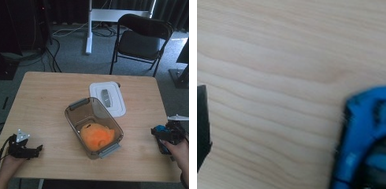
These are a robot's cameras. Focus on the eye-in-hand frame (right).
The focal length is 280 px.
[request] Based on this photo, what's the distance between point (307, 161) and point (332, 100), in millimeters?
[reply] Approx. 41 mm
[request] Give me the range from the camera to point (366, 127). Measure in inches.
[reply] Approx. 5.6 in
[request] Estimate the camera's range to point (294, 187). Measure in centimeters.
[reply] Approx. 15.8 cm
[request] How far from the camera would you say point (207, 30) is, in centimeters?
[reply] Approx. 20.8 cm
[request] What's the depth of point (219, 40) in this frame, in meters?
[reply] Approx. 0.203 m
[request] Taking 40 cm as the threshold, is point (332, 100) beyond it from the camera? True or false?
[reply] False
